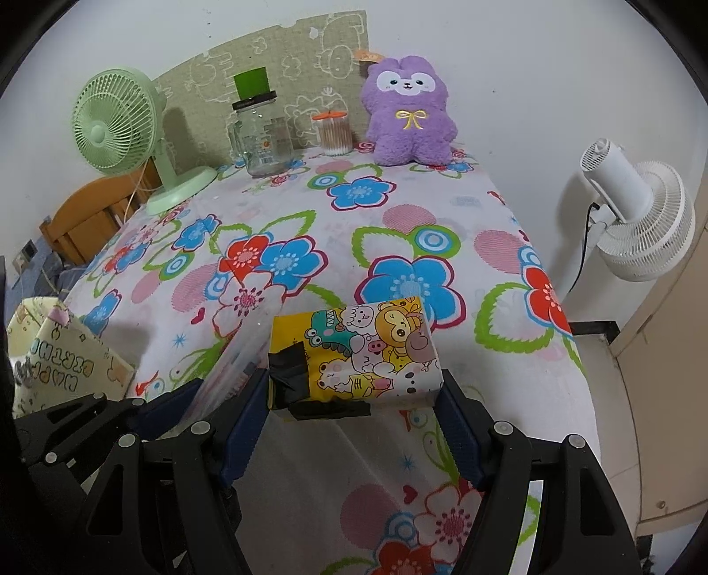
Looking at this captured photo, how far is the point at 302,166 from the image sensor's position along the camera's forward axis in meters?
0.408

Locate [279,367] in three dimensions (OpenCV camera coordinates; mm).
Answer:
(-32, 28, 115)

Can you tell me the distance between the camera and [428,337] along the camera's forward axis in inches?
4.51

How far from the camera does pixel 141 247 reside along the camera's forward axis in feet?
1.086

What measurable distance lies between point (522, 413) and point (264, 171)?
45.6 centimetres

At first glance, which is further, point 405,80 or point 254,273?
point 405,80

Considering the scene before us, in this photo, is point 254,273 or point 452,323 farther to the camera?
point 254,273

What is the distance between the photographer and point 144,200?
54.6 centimetres

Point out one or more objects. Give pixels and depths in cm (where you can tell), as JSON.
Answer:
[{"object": "yellow cartoon-animal tissue pack", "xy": [367, 354], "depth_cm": 11.5}, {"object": "flowered tablecloth", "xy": [398, 221], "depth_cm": 26.2}, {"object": "cream box", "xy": [58, 358]}]

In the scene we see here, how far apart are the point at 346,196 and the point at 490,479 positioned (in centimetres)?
31.2

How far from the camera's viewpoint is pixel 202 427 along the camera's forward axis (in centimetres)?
7.1

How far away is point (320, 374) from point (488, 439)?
0.231 ft

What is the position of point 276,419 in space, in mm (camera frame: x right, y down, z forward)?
(-44, 69, 147)

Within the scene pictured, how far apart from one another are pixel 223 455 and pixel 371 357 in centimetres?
7.1

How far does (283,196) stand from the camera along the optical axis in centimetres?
33.8

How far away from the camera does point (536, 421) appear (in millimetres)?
122

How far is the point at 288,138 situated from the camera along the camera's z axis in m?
0.389

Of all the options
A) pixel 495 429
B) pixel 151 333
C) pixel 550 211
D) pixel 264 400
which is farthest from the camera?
pixel 550 211
